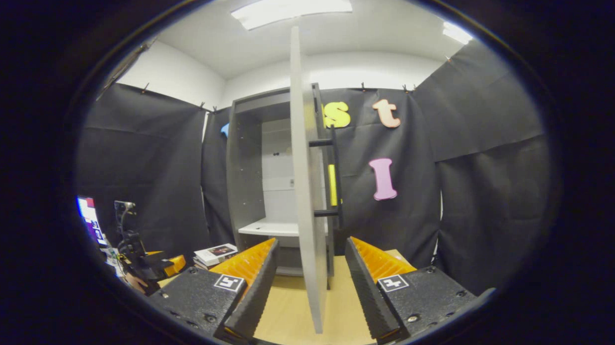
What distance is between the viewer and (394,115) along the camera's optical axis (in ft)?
3.144

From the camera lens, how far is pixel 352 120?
1029 mm

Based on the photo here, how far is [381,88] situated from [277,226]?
1307 millimetres

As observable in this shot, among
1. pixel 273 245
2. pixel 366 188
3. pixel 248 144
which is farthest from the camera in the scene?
pixel 366 188

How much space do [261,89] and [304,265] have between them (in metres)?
1.855

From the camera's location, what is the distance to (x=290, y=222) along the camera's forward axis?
2.213ft

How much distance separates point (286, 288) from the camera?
508 millimetres

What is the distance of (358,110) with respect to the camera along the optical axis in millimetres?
1038

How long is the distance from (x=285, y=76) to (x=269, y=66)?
0.408m

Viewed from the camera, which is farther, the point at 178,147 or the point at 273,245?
the point at 178,147

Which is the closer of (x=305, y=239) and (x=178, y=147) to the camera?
(x=305, y=239)

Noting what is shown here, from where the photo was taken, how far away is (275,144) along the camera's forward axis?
0.765 m

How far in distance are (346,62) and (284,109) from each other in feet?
4.194

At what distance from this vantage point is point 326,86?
1.225 meters

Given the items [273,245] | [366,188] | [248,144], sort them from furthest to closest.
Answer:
[366,188], [248,144], [273,245]

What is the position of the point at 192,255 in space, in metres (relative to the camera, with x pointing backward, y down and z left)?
(-0.731, 0.622, 0.795)

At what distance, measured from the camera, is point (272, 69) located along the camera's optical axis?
1.541 m

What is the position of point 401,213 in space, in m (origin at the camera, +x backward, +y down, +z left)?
(-0.856, 0.289, -0.591)

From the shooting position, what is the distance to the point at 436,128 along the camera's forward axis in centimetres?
74.9

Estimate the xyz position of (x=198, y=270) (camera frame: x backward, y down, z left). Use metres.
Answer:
(-0.064, 0.068, 0.069)

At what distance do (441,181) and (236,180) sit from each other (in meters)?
1.157

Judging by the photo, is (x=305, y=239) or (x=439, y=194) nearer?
(x=305, y=239)

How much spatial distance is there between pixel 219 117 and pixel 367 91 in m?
1.198
